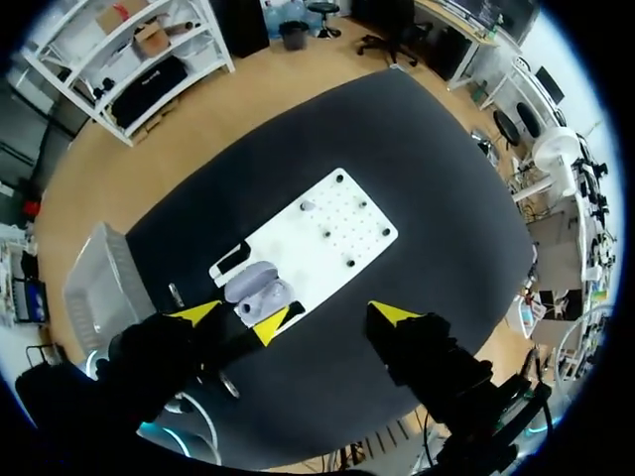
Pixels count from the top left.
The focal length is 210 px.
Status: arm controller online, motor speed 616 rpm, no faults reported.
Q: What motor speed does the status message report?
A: The reported motor speed is 616 rpm.
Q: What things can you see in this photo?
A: There is a black-covered table, a white board with black pegs, a grey bin, black grippers with yellow tips, white shelves and an office chair.
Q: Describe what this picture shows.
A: A fisheye view of a workroom shows black grippers with yellow tips over a dark table holding a white board with pegs and a greyish-purple object.
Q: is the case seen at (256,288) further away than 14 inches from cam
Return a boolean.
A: false
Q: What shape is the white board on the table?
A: Rectangular with rounded corners
